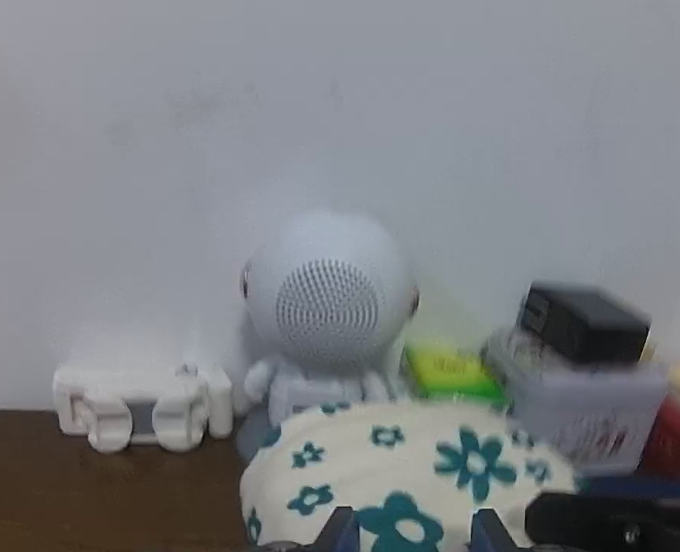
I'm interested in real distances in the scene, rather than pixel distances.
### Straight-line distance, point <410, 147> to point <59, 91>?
about 19.6 centimeters

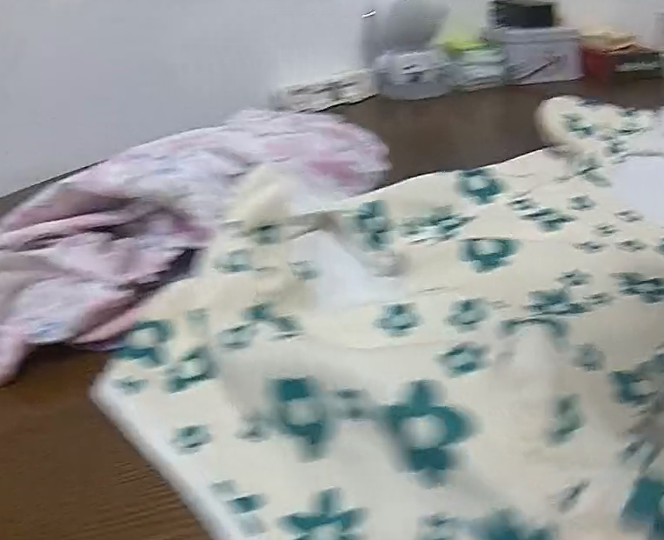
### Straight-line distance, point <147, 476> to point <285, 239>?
about 13.1 centimeters

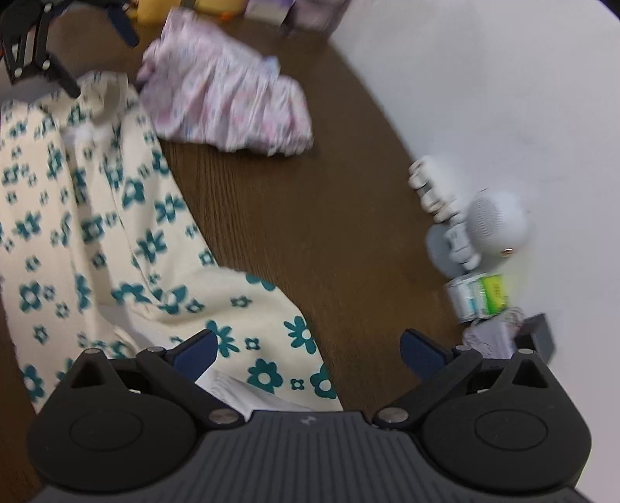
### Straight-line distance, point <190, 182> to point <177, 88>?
about 12.5 centimeters

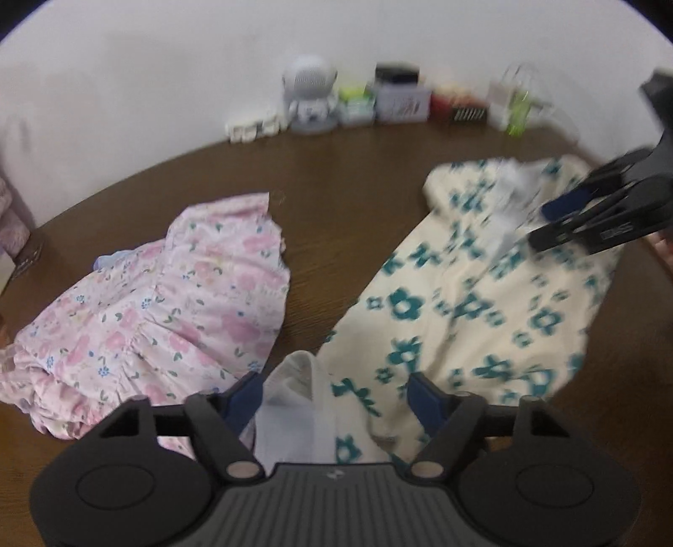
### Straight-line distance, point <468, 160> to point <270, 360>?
about 35.0 centimeters

